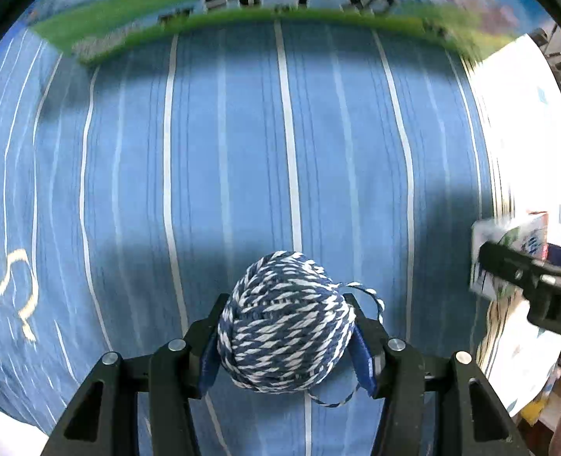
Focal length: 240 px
### Of pixel [190, 378] and pixel [417, 92], which one is farther from the camera? Format: JSON
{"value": "pixel [417, 92]"}

### 0.27 metres: is pixel [276, 217] farther than that from the camera? Format: JSON
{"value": false}

### Is the separation between pixel [306, 199] and the camera under 0.25 metres? Format: JSON
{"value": true}

### what is distance of pixel [313, 238] to the camera
Report lengths in m. Format: JSON
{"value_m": 0.120}

### How far away from the viewer does pixel [438, 197] sit in m? Format: JSON
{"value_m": 0.122}

### Find the distance between pixel [423, 64] and pixel [417, 92]. Report lengths in m. Format: JSON
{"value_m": 0.031}

### How much distance separates the camera from pixel [423, 64] in m? Format: JSON
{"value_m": 0.117}

